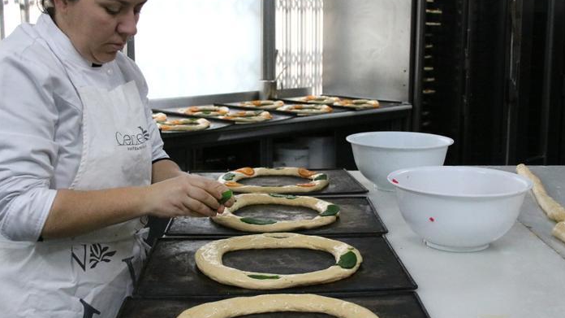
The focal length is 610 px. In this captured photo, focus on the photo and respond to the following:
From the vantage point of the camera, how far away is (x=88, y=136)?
1.52 metres

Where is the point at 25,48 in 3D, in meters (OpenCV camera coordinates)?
(-0.60, -0.26, 1.43)

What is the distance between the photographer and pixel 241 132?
3.42 m

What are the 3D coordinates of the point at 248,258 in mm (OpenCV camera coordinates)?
(-82, 240, 1491)

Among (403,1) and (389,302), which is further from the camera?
(403,1)

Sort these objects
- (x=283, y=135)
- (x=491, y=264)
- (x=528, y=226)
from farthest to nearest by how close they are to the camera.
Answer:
(x=283, y=135)
(x=528, y=226)
(x=491, y=264)

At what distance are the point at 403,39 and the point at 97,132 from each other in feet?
11.4

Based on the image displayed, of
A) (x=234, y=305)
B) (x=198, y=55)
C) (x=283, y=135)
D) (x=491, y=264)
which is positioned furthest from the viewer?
(x=198, y=55)

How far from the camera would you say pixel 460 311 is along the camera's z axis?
1203mm

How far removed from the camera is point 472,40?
188 inches

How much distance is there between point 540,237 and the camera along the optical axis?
166cm

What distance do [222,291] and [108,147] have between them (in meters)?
0.51

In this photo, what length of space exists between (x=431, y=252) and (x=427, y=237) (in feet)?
0.13

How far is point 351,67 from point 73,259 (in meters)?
3.75

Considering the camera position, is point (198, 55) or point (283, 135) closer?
point (283, 135)

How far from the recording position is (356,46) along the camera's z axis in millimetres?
4924

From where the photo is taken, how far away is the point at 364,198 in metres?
1.97

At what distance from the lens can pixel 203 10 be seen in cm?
429

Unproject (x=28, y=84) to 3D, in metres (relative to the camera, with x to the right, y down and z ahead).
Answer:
(-0.57, -0.17, 1.38)

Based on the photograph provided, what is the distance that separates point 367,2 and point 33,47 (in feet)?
12.2

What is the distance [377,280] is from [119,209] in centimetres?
60

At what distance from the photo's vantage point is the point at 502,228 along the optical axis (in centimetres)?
150
